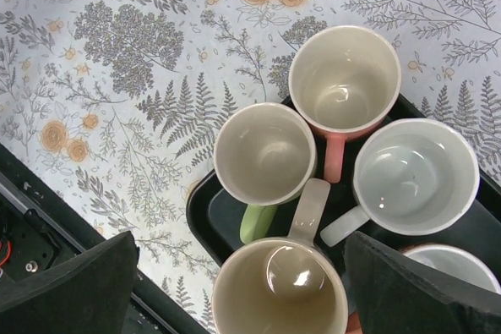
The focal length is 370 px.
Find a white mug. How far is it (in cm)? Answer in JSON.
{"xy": [416, 175], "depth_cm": 34.5}
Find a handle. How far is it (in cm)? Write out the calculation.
Location: (353, 219)
Endpoints: (323, 241), (364, 211)
Span in the image = √((364 − 323)² + (241 − 211)²) = 51 px
Physical span ≈ 4.0 cm
Distance from the camera = focal length × physical span ÷ span in the image = 370 × 4.0 ÷ 51 = 29.0 cm
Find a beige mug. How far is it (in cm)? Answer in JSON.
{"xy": [279, 304], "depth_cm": 30.2}
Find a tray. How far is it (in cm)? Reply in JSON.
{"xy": [495, 232], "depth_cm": 33.3}
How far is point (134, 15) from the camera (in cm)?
43.6
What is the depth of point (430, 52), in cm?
35.3
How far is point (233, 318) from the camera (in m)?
0.263
